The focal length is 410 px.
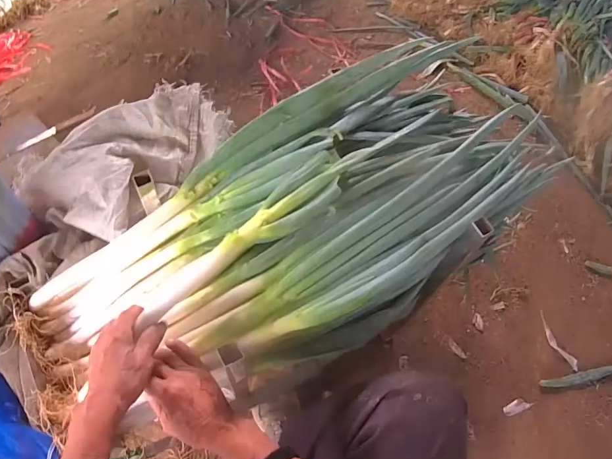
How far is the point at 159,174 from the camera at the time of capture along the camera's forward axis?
94.4 cm

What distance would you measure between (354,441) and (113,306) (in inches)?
14.98

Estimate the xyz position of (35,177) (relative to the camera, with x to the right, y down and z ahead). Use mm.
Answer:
(-701, -167, 898)

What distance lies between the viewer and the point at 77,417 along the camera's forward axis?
0.328m

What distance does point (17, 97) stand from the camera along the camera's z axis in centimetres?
124.3

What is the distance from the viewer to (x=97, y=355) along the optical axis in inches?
15.27

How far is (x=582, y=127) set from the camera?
1419mm

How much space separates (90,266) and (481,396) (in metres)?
0.883

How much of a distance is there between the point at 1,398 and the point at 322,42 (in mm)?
1604

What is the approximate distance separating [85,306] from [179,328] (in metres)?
0.165

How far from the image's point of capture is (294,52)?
4.758ft

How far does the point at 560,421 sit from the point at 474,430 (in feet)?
0.893

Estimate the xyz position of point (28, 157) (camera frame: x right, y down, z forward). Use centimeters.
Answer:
(-75.3, -23.5, 92.9)

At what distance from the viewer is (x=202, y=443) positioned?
0.389 m

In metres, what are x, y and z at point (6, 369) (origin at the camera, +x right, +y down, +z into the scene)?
(-0.651, 0.285, 0.670)

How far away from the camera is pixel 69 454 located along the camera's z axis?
0.988ft

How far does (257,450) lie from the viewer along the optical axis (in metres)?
0.389

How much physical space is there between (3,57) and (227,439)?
1898 mm
